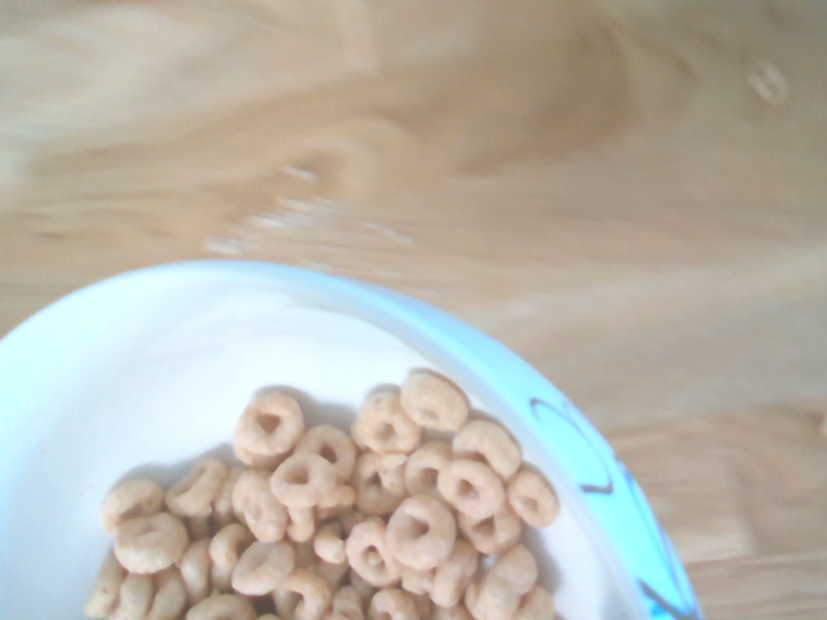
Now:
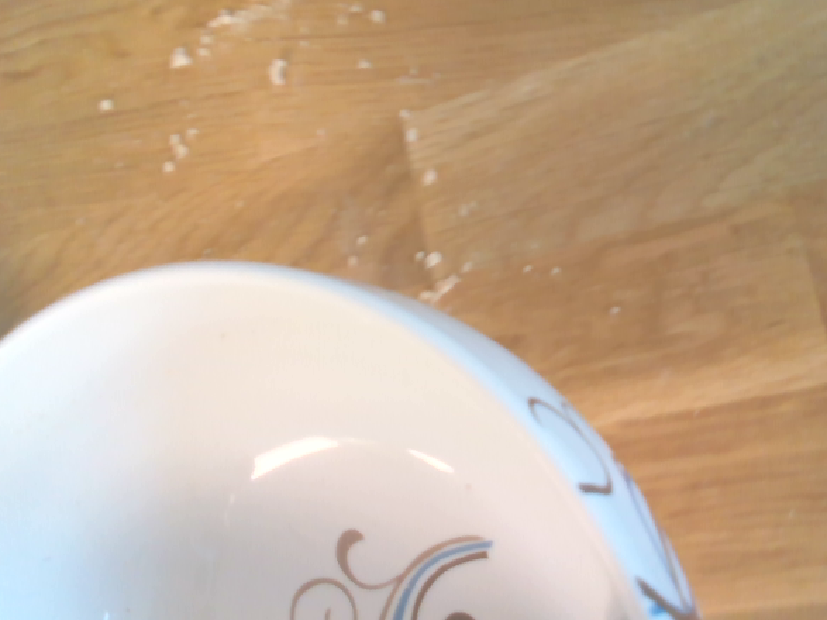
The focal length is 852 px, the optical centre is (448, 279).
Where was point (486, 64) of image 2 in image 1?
[490, 288]
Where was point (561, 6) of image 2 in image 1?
[550, 253]
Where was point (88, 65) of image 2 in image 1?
[128, 242]
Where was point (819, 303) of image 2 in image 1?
[734, 496]
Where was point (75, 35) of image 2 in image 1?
[117, 215]
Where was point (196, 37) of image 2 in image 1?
[238, 233]
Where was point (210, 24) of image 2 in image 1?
[254, 223]
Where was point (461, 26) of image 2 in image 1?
[471, 256]
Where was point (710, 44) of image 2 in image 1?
[659, 297]
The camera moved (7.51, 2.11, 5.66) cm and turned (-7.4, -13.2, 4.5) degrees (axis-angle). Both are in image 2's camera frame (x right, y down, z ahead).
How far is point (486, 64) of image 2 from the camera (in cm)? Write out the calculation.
Same point in image 1: (490, 288)
Lens distortion: small
Corrected for the turn = (490, 288) rotated by (7.4, 13.2, -4.5) degrees = (690, 164)
Parallax in x = 690 - 486 = 204 px
Pixels from centre = 690 - 448 = 242 px
Depth = (focal length × move right - pixels from centre × move ahead) / parallax = (852 × 7.51 - 242 × 5.66) / 204 = (6398.52 - 1369.72) / 204 = 5028.8 / 204 = 24.7 cm
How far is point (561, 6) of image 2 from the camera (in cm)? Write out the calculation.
Same point in image 1: (550, 253)
Lens distortion: small
Corrected for the turn = (550, 253) rotated by (7.4, 13.2, -4.5) degrees = (754, 120)
Parallax in x = 754 - 561 = 193 px
Pixels from centre = 754 - 448 = 306 px
Depth = (focal length × move right - pixels from centre × move ahead) / parallax = (852 × 7.51 - 306 × 5.66) / 193 = (6398.52 - 1731.96) / 193 = 4666.56 / 193 = 24.2 cm
